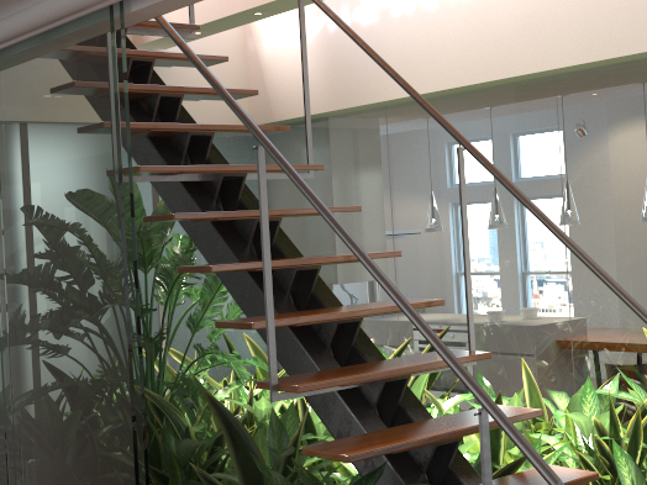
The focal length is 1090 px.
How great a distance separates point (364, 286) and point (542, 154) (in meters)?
1.50

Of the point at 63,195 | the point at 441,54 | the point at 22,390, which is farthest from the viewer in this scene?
the point at 441,54

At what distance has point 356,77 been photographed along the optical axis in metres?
5.93

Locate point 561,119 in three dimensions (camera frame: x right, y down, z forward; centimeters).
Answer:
(111, -57, 502)

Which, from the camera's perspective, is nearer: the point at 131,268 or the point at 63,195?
the point at 131,268

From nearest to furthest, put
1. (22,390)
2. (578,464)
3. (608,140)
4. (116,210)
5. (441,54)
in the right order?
(116,210), (22,390), (578,464), (608,140), (441,54)

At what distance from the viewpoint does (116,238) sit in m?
3.22

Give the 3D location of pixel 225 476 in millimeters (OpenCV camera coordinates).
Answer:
(-350, 843, 4002)

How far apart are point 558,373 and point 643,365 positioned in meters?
0.49

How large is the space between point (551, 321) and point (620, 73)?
47.6 inches

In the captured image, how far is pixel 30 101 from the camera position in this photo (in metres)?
3.64

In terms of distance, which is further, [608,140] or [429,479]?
[608,140]

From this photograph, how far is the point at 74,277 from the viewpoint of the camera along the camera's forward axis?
3447 mm

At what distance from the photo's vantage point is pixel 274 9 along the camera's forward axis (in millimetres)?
5393

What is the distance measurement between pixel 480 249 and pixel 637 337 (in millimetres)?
1005

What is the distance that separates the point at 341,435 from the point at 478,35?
8.50ft

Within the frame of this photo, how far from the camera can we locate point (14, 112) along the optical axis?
147 inches

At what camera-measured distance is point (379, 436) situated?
10.1 feet

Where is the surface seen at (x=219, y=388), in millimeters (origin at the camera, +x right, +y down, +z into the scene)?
(-553, 776, 5920)

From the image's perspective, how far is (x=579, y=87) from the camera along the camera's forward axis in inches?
194

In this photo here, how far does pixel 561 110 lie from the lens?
5015mm

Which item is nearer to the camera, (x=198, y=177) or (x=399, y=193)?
(x=198, y=177)

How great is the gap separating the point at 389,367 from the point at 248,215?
28.9 inches
